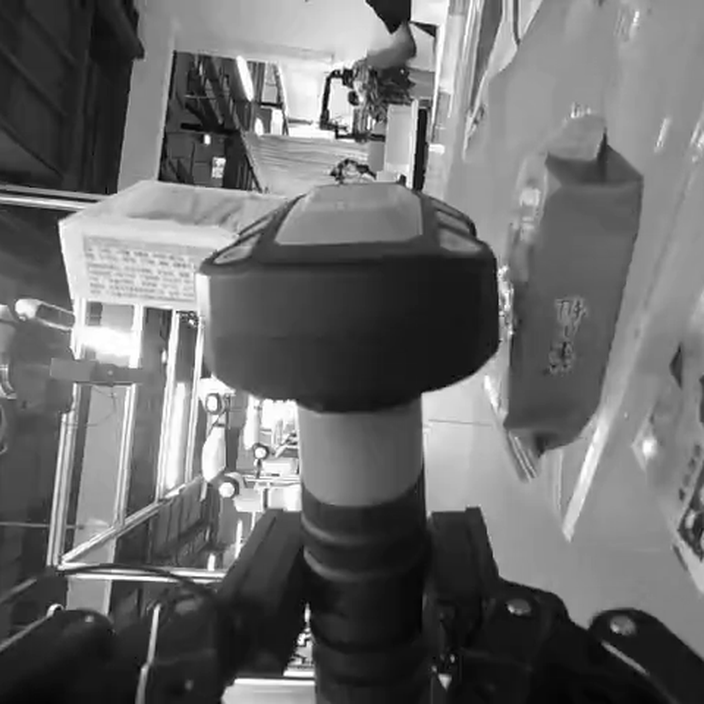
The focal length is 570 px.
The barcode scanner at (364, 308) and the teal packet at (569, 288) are 4.4in apart.
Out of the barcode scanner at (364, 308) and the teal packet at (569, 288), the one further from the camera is the teal packet.
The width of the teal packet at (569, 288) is 1.5in.
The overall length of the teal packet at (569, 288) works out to 4.8in.
